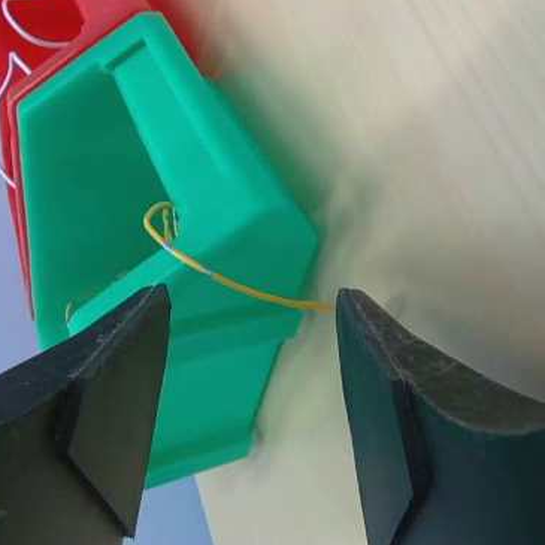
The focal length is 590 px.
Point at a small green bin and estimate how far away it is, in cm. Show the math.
Location: (106, 164)
Opposite edges: (37, 90), (261, 398)
Size in pixels = sqrt((261 - 37)^2 + (398 - 90)^2) = 381 px
Real size ≈ 14.9 cm
Depth = focal length * real size / size in pixels = 590 * 14.9 / 381 = 23.1 cm
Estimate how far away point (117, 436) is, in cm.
10.1
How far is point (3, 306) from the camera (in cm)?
42.8
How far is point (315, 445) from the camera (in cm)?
21.5
